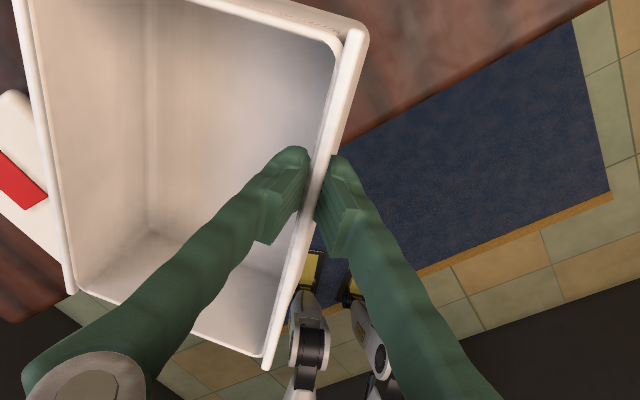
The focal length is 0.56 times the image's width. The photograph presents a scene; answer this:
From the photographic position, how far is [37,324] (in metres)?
1.39

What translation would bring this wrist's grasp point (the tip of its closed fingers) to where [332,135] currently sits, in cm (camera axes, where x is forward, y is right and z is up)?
(-2.9, 1.0, 1.6)

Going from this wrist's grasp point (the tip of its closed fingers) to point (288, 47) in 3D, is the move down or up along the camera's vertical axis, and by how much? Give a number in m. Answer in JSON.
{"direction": "up", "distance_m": 0.079}

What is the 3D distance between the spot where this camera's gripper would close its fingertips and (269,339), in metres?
0.11

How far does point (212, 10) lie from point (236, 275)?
186 millimetres

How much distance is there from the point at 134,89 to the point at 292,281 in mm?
160

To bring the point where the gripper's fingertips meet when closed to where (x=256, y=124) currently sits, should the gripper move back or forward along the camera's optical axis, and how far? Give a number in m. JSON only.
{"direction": "forward", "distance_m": 0.063}

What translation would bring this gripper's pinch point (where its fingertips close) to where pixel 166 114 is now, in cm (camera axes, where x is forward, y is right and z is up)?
(7.6, -10.2, 5.0)

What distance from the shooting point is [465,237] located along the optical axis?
1.25m

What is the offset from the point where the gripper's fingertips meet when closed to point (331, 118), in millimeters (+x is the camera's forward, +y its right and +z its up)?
(-33, 9, 22)

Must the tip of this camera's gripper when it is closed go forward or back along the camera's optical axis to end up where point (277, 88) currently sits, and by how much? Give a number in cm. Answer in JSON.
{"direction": "forward", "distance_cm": 4.8}

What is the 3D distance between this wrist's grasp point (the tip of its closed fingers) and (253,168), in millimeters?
91

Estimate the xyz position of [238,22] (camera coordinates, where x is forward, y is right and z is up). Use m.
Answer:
(0.211, -0.047, 0.103)

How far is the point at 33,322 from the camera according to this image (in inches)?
54.29

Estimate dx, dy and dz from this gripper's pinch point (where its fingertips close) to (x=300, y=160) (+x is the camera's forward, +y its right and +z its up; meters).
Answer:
(-0.020, -0.004, 0.007)

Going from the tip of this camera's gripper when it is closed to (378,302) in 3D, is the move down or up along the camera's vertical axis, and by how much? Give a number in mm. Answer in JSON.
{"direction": "down", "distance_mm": 43}

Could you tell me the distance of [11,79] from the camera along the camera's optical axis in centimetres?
31.7

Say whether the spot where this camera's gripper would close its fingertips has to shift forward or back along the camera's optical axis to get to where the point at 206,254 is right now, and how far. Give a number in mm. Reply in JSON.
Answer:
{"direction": "back", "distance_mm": 75}

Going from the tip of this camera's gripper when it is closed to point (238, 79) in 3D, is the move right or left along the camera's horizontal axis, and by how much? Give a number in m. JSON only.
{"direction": "left", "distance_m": 0.047}

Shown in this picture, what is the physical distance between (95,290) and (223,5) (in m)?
0.21
